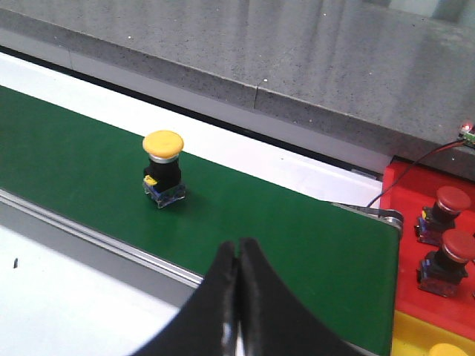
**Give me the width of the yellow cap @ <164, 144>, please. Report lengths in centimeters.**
3.7cm

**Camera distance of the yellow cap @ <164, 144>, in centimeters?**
34.1cm

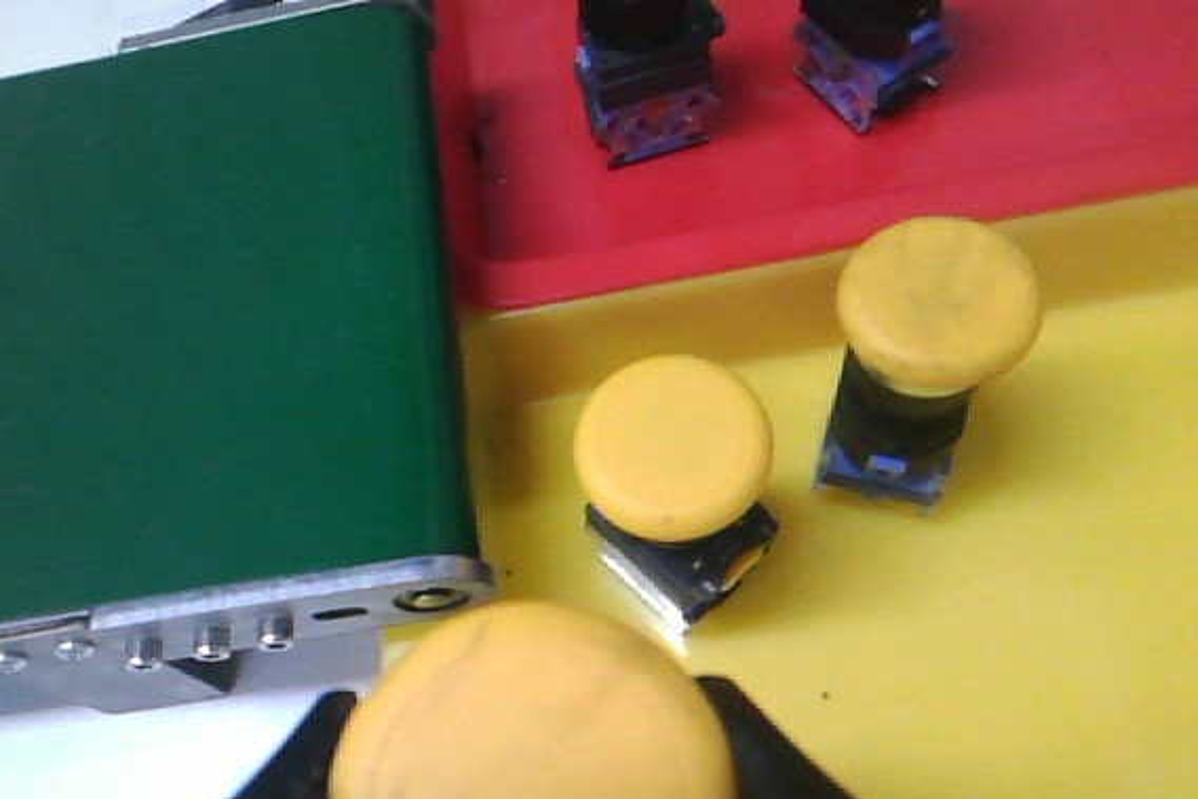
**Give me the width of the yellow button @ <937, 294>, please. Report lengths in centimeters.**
3.5cm

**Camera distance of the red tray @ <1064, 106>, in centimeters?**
30.3cm

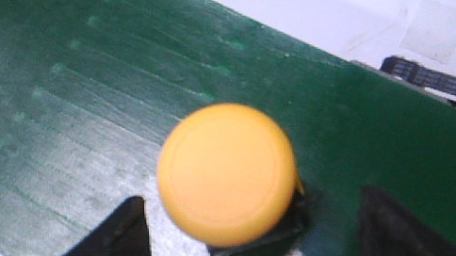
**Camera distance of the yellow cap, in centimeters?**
12.1cm

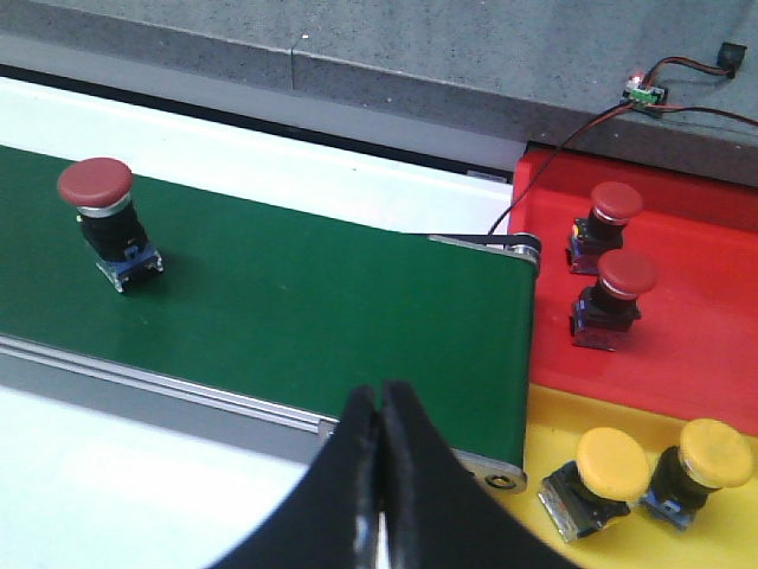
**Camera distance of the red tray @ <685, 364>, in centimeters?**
42.9cm

